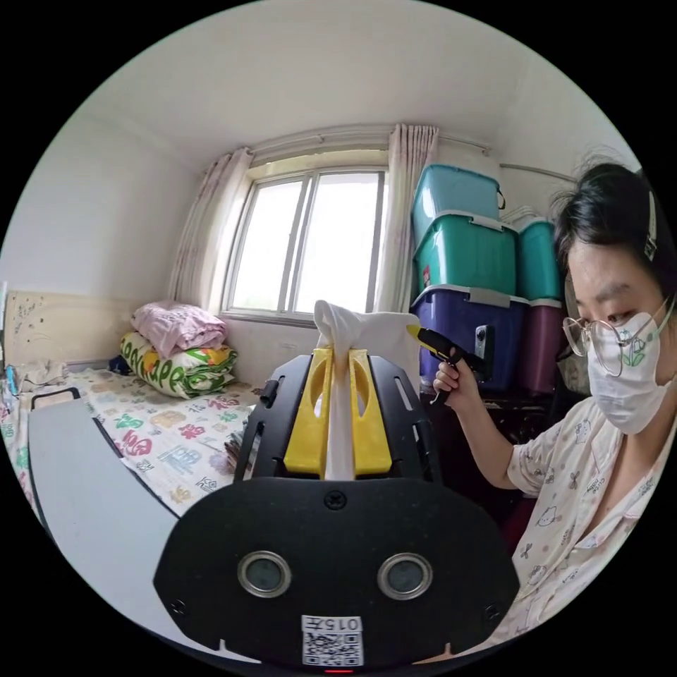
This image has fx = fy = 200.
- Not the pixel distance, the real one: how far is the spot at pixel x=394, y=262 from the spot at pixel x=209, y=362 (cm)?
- About 252.7 cm apart.
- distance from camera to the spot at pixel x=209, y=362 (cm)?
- I'd say 219.4 cm.
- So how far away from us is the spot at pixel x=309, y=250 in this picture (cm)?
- It's roughly 271.8 cm from the lens.
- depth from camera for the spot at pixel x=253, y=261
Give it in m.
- Looks like 3.029 m.
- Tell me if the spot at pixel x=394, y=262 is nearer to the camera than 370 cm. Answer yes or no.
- yes
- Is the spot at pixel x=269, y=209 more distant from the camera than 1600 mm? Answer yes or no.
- yes
